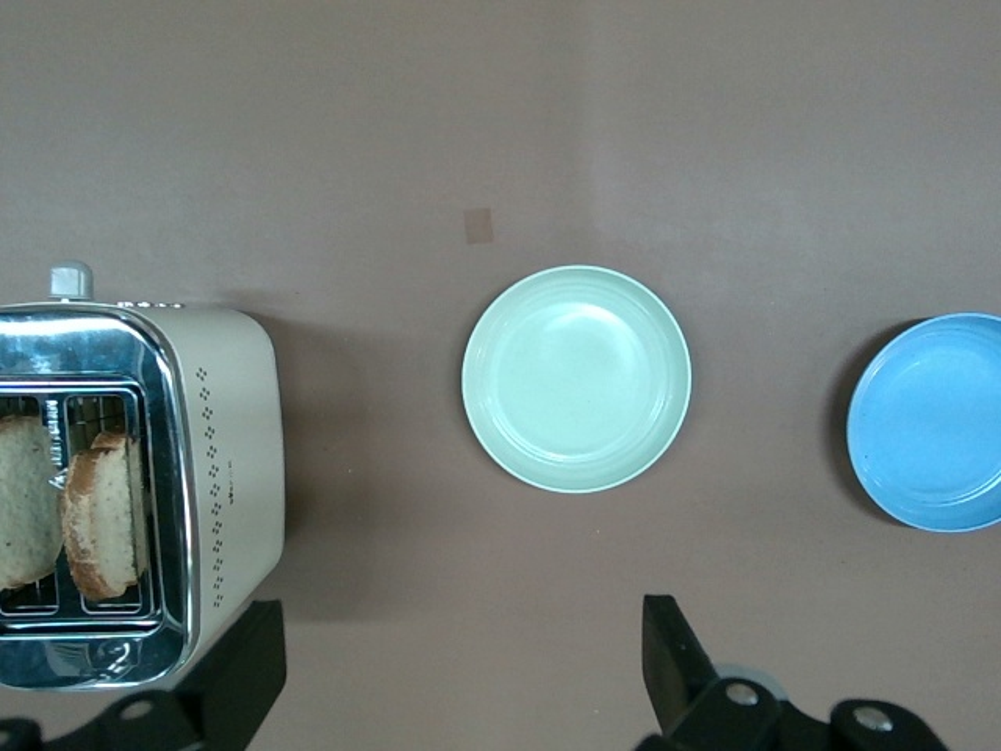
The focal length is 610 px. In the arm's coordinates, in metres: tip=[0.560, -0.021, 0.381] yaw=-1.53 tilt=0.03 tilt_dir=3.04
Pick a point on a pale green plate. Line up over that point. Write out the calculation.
Pale green plate: pixel (577, 380)
Spot straight below the gripper: (496, 401)
Error right in the image: about 0.073 m
Error up in the image: about 0.016 m
Image right, in the arm's axes = (cos(yaw), sin(yaw)) = (cos(-1.53), sin(-1.53)) = (0.041, -0.999)
Image up, in the arm's axes = (-sin(yaw), cos(yaw)) = (0.999, 0.041)
Move = error right * image right + error up * image up = 0.073 * (0.041, -0.999) + 0.016 * (0.999, 0.041) = (0.019, -0.072) m
Goal = tip + move = (0.560, -0.021) + (0.019, -0.072) = (0.579, -0.093) m
Length of the move = sqrt(0.019^2 + (-0.072)^2) = 0.074 m
Already lined up (within 0.02 m)? 0.074 >= 0.02, so no
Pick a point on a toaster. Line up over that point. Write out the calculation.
Toaster: pixel (218, 456)
Spot straight below the gripper: (496, 401)
Error right in the image: about -0.189 m
Error up in the image: about -0.014 m
Image right, in the arm's axes = (cos(yaw), sin(yaw)) = (cos(-1.53), sin(-1.53)) = (0.041, -0.999)
Image up, in the arm's axes = (-sin(yaw), cos(yaw)) = (0.999, 0.041)
Move = error right * image right + error up * image up = -0.189 * (0.041, -0.999) + (-0.014) * (0.999, 0.041) = (-0.022, 0.188) m
Goal = tip + move = (0.560, -0.021) + (-0.022, 0.188) = (0.538, 0.167) m
Length of the move = sqrt((-0.022)^2 + 0.188^2) = 0.189 m
Already lined up (within 0.02 m)? 0.189 >= 0.02, so no
